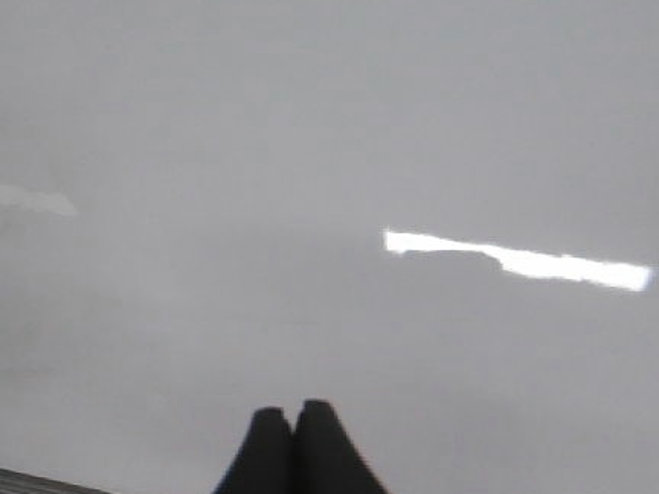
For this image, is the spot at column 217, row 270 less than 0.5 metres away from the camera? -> yes
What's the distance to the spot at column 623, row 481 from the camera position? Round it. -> ~0.29 metres
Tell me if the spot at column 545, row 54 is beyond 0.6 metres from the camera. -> no
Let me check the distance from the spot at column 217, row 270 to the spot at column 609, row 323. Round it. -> ~0.16 metres
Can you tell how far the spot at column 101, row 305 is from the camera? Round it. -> ~0.33 metres
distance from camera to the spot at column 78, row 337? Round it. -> ~0.33 metres
